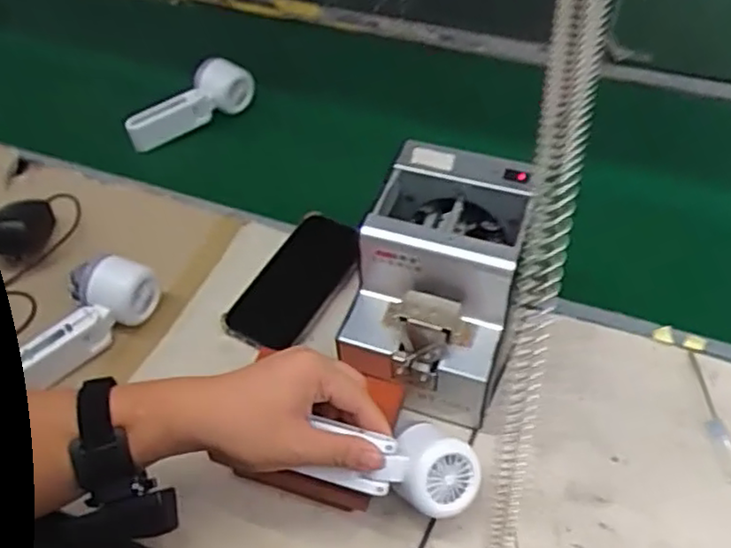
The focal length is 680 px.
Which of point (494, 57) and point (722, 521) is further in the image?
point (494, 57)

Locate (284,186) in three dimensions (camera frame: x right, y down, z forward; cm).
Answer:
(-11.8, -12.9, 99.4)

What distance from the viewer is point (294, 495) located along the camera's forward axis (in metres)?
0.55

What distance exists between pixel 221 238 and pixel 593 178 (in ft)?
1.36

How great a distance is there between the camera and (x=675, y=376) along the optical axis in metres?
0.59

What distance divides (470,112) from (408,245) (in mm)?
694

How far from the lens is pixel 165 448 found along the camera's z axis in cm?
46.6

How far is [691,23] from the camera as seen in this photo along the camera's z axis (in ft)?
3.74

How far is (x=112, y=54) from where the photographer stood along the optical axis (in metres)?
1.04

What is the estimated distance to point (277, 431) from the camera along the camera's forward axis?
1.502ft

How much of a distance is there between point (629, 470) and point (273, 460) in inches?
11.34

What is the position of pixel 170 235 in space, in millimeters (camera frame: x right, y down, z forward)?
(-233, -46, 813)

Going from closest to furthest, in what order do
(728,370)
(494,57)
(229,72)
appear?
1. (728,370)
2. (229,72)
3. (494,57)

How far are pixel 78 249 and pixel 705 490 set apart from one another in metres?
0.68

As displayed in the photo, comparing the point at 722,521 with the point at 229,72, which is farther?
the point at 229,72

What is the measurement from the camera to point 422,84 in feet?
3.85

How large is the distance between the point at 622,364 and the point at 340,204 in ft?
1.69

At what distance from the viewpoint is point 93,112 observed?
0.98 metres

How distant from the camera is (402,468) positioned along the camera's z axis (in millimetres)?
486

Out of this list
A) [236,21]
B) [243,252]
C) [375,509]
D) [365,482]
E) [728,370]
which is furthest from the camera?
[236,21]

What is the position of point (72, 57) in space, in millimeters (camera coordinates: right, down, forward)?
(-451, -333, 1047)

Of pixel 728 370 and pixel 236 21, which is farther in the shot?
pixel 236 21

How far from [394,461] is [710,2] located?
1029 millimetres
